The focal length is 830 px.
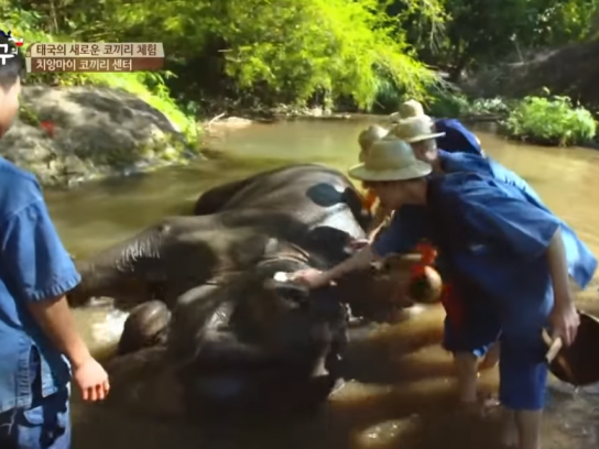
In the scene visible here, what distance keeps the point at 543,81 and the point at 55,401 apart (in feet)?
60.8

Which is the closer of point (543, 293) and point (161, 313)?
point (543, 293)

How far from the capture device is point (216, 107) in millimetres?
17982

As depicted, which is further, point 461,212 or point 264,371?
point 264,371

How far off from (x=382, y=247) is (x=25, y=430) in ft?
6.86

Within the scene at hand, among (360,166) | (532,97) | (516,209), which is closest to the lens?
(516,209)

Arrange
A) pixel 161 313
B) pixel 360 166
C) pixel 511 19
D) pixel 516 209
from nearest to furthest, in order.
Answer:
pixel 516 209
pixel 360 166
pixel 161 313
pixel 511 19

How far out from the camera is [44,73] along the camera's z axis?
447 inches

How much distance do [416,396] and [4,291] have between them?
9.47 feet

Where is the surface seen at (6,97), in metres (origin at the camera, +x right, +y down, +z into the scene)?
(-0.82, -0.36, 2.36)

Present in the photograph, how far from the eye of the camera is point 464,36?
2715 cm

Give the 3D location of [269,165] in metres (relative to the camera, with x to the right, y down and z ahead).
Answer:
(-0.44, -0.85, 12.05)

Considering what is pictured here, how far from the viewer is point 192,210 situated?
8396mm

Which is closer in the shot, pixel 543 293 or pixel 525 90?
pixel 543 293

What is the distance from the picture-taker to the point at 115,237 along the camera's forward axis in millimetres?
7427

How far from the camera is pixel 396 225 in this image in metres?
3.96

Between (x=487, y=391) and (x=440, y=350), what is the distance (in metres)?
0.62

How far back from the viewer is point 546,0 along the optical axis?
27.2 meters

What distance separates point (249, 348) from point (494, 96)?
20102 millimetres

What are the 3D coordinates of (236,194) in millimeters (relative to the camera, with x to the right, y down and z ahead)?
(-547, -262, 7220)

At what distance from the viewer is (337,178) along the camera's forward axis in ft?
22.5

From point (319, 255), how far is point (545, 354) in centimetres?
222

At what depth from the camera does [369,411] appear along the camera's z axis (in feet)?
14.6
